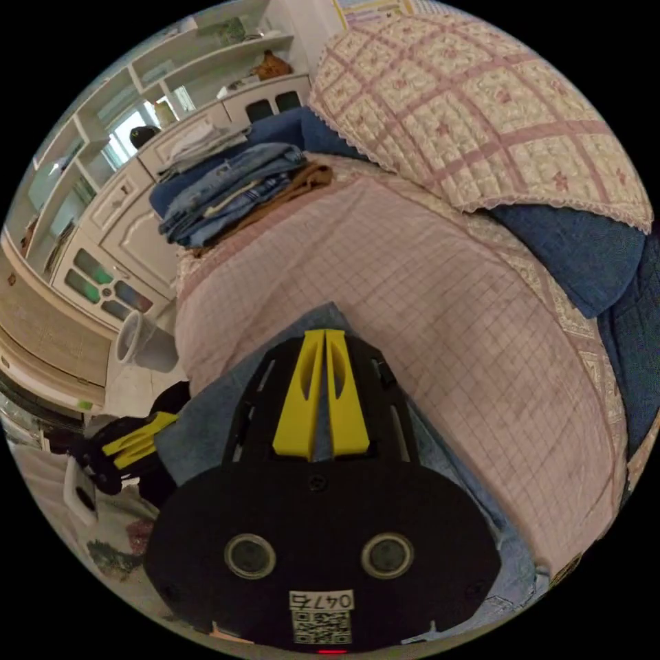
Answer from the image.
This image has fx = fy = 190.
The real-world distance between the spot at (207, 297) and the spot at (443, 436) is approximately 17.7 in.
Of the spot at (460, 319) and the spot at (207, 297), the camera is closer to the spot at (460, 319).
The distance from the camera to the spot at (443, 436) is 7.0 in.
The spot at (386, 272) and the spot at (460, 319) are 4.9 in apart.
